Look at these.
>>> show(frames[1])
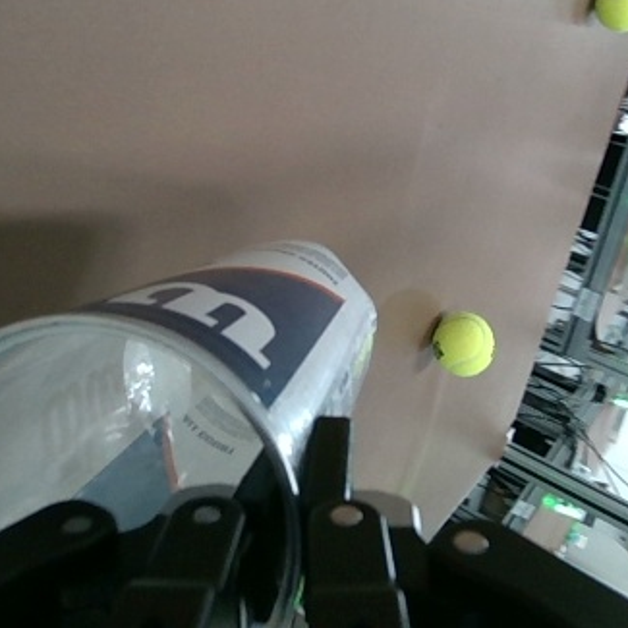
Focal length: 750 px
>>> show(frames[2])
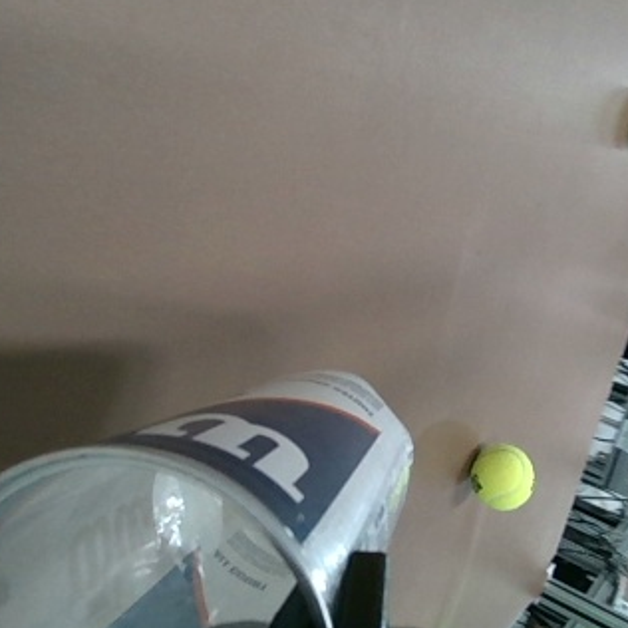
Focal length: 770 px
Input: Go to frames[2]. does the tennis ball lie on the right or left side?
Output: right
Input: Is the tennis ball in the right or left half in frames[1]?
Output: right
